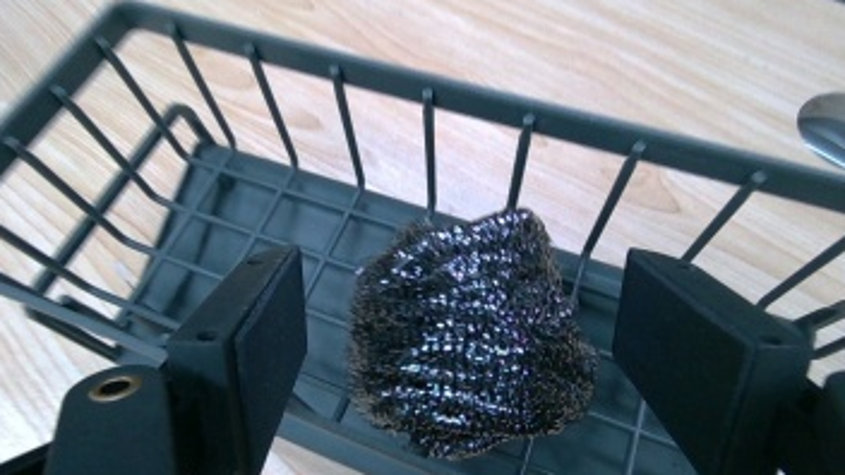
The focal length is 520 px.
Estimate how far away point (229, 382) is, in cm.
7.0
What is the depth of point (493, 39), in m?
0.281
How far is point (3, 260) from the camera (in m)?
0.238
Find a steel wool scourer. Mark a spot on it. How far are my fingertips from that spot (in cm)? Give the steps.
Where the fingertips would meet: at (460, 306), depth ≈ 11.2 cm
Steel wool scourer: at (469, 332), depth ≈ 10.4 cm
Forward = object depth - fingertip depth = 10.4 - 11.2 = -0.8 cm
Right of the fingertips ≈ 0.1 cm
Down from the fingertips ≈ 0.5 cm
Total distance = sqrt(forward^2 + right^2 + down^2) = sqrt((-0.8)^2 + 0.1^2 + 0.5^2) = 0.9 cm
